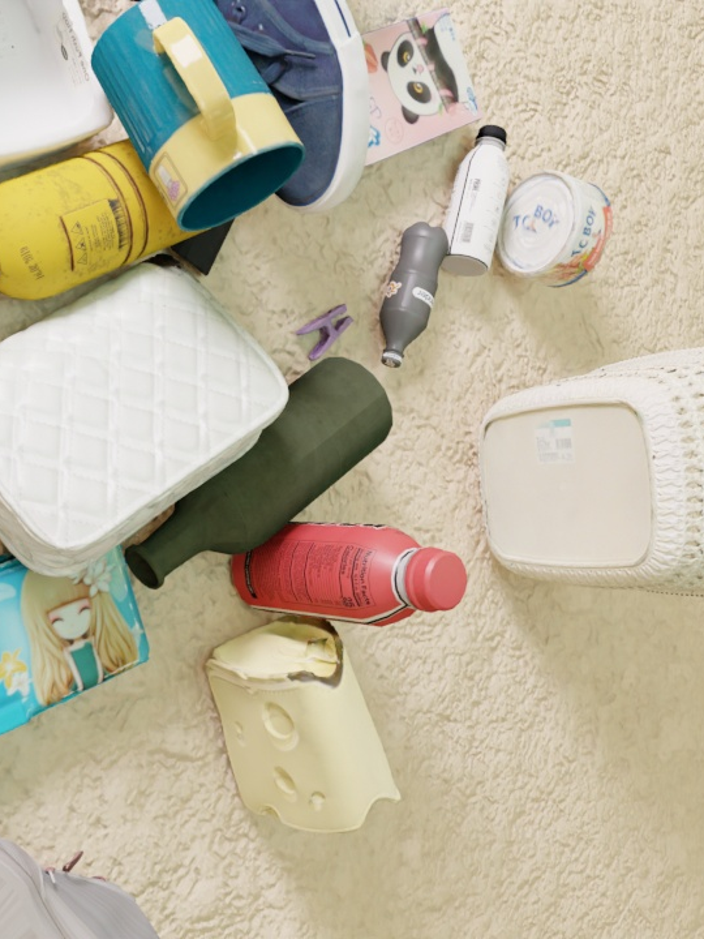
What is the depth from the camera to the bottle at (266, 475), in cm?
77.4
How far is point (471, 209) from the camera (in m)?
0.90
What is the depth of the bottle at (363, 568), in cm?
75.0
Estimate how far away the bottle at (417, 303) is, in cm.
88.0
